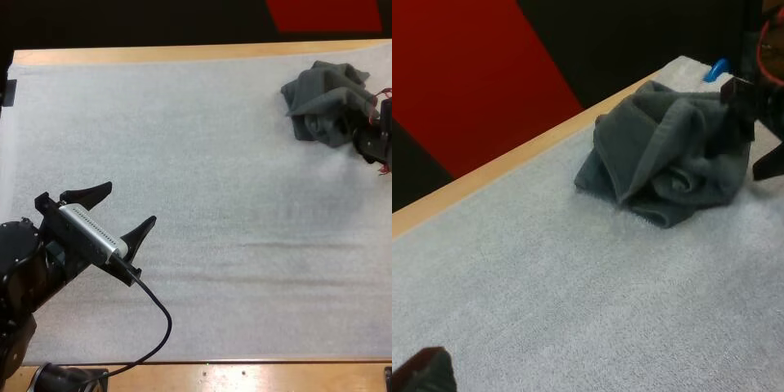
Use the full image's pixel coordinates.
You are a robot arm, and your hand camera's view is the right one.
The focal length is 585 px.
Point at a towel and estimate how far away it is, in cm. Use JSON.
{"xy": [666, 155], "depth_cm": 53.9}
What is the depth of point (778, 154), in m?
0.529
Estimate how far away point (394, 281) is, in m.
0.555
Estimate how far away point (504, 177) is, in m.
0.653
